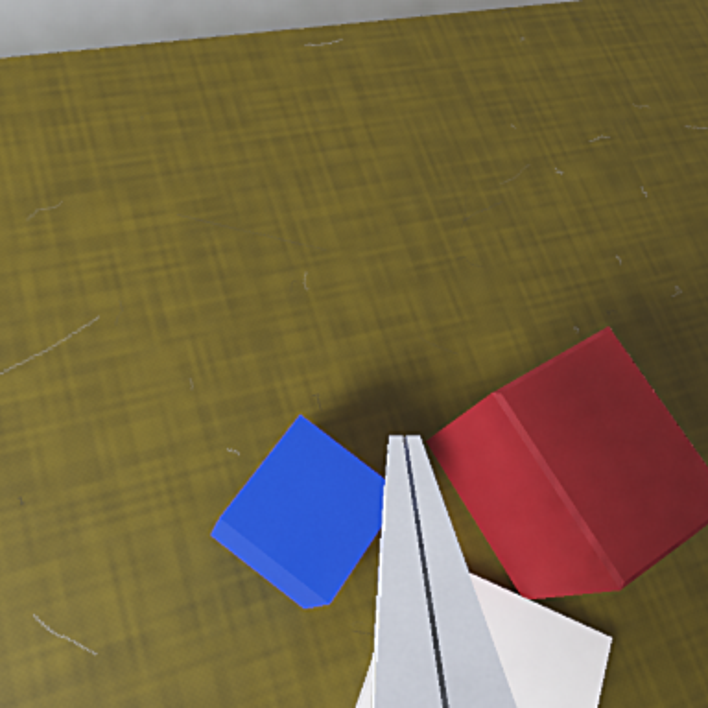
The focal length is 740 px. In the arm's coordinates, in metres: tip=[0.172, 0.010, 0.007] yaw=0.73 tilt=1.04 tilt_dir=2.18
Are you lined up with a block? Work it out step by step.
Block: pixel (305, 515)
Going straight down, the gripper lands at: (330, 511)
Gap right in the image: about -0.006 m
Gap up in the image: about -0.001 m
Image right, in the arm's axes = (cos(yaw), sin(yaw)) = (cos(0.73), sin(0.73)) = (0.745, 0.667)
Image up, in the arm's axes = (-sin(yaw), cos(yaw)) = (-0.667, 0.745)
Move = gap right * image right + gap up * image up = -0.006 * (0.745, 0.667) + (-0.001) * (-0.667, 0.745) = (-0.004, -0.005) m
New position = tip + move = (0.172, 0.010) + (-0.004, -0.005) = (0.168, 0.005) m
Distance to move = sqrt((-0.004)^2 + (-0.005)^2) = 0.006 m
Lined up (within 0.02 m)? 0.006 < 0.02, so yes
